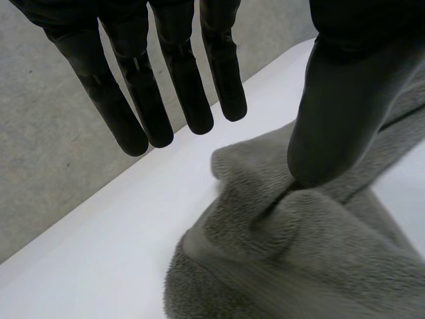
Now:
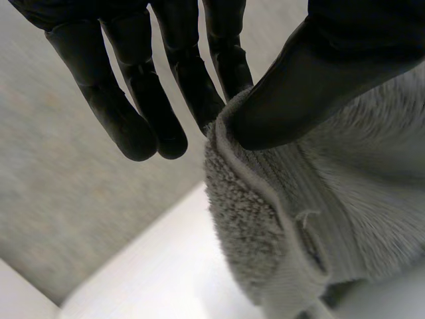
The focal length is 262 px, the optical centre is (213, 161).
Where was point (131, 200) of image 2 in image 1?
[52, 181]
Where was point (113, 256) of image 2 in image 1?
[29, 241]
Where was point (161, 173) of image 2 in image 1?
[88, 152]
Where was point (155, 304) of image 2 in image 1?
[60, 288]
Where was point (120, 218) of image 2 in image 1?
[39, 200]
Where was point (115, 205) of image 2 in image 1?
[32, 186]
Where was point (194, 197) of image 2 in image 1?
[123, 178]
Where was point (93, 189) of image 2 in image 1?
[5, 168]
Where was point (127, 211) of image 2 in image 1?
[48, 192]
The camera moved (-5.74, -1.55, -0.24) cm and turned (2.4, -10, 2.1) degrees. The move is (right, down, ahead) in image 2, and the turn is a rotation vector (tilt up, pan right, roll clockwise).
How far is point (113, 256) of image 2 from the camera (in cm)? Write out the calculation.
Match in image 1: (29, 241)
Lens distortion: small
Without the rotation = (29, 241) rotated by (-2.4, 10, -2.1) degrees = (91, 250)
Disparity in x = 91 - 113 = -22 px
Pixels from centre = 91 - 213 = -122 px
Depth = (focal length * move right - pixels from centre * move ahead) / disparity = (262 * (-5.74) - (-122) * (-0.24)) / (-22) = (-1503.88 - 29.28) / (-22) = -1533.16 / (-22) = 69.7 cm
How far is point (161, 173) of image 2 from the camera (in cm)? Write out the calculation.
Match in image 1: (88, 152)
Lens distortion: small
Without the rotation = (88, 152) rotated by (-2.4, 10, -2.1) degrees = (140, 167)
Disparity in x = 140 - 161 = -21 px
Pixels from centre = 140 - 213 = -73 px
Depth = (focal length * move right - pixels from centre * move ahead) / disparity = (262 * (-5.74) - (-73) * (-0.24)) / (-21) = (-1503.88 - 17.52) / (-21) = -1521.4 / (-21) = 72.4 cm
